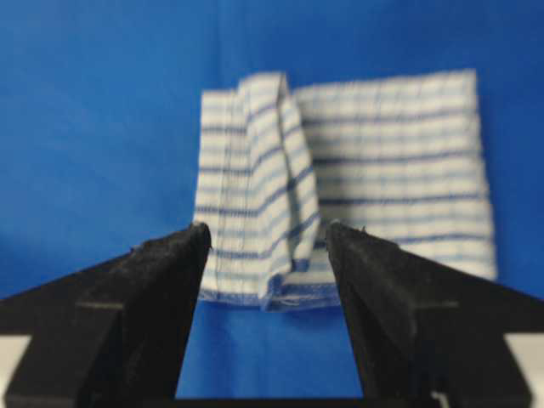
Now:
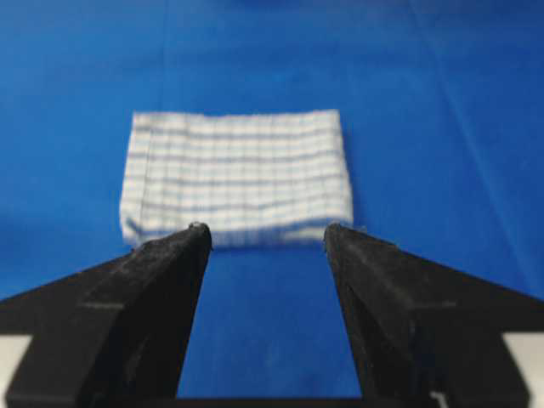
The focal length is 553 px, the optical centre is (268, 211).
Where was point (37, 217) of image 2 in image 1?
[88, 257]
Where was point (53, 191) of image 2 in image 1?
[103, 217]
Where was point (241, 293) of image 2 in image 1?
[345, 376]
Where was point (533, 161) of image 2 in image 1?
out of view
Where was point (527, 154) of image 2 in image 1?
out of view
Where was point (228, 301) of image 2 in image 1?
[329, 387]
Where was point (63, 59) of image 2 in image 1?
out of view
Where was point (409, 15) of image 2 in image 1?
out of view
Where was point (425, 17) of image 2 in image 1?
out of view
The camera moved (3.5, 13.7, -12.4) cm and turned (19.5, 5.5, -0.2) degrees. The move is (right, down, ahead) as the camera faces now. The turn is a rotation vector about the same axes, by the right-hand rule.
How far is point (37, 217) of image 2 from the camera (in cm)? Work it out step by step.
In image 1: (88, 257)
Lens distortion: small
With the camera's turn undone = (88, 257) rotated by (-19.5, -5.5, 0.2) degrees = (6, 466)
Shift in y = 466 - 217 = 249 px
Pixels from centre = 466 - 211 = 255 px
Depth = (focal length · move down - pixels from centre · move ahead) / shift = (553 · 13.7 - 255 · (-12.4)) / 249 = (7576.1 - (-3162)) / 249 = 10738.1 / 249 = 43.1 cm
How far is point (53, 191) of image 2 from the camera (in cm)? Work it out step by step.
In image 1: (103, 217)
Lens distortion: small
With the camera's turn undone = (103, 217) rotated by (-19.5, -5.5, 0.2) degrees = (29, 417)
Shift in y = 417 - 191 = 226 px
Pixels from centre = 417 - 211 = 206 px
Depth = (focal length · move down - pixels from centre · move ahead) / shift = (553 · 13.7 - 206 · (-12.4)) / 226 = (7576.1 - (-2554.4)) / 226 = 10130.5 / 226 = 44.8 cm
